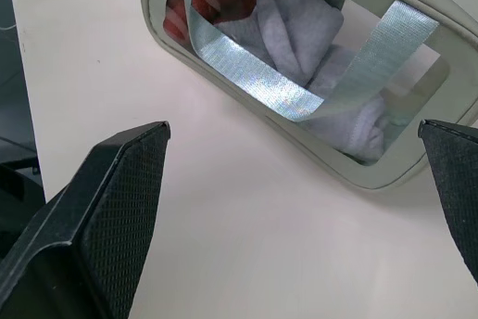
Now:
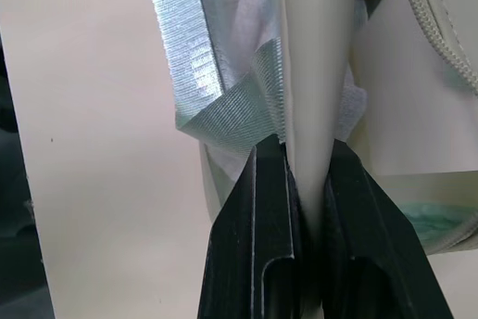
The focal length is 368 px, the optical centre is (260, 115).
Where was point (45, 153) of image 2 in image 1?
hidden
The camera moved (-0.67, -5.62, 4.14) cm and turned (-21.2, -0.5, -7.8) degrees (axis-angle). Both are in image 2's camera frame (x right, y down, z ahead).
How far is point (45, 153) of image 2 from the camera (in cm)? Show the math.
Match in image 1: hidden, so can't triangulate
Depth by eye ≈ 19.6 cm
